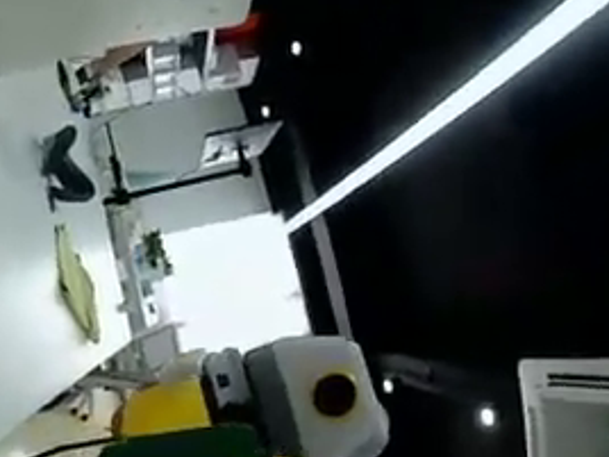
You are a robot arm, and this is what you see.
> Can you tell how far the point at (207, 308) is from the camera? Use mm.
around 5715 millimetres
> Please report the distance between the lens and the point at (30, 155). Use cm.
around 76.2 centimetres
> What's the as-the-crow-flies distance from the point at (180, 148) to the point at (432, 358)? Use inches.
around 140.9 inches
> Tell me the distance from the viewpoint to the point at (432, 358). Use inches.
around 159.5 inches
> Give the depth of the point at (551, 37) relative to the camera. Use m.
around 1.676 metres
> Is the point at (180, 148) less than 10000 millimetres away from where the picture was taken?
yes
